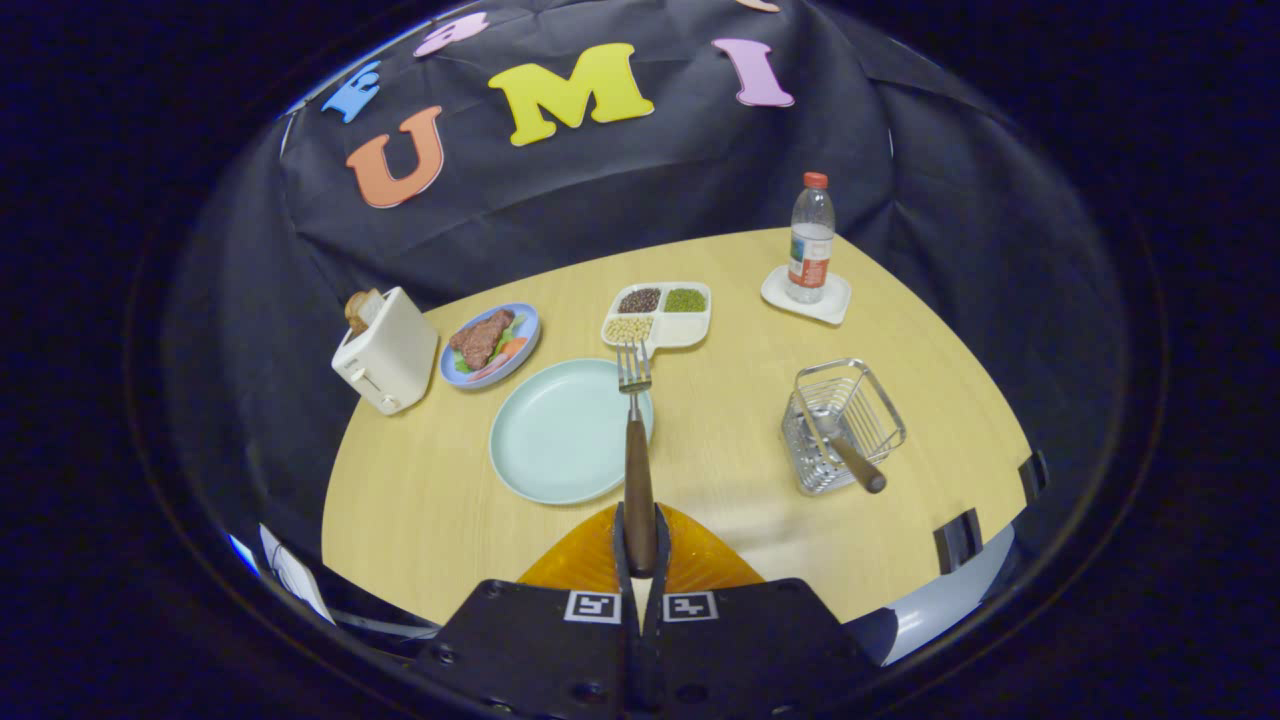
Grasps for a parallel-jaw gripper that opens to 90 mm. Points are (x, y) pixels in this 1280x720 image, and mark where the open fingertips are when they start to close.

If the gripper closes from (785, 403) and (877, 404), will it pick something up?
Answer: Yes

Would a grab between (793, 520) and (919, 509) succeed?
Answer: No

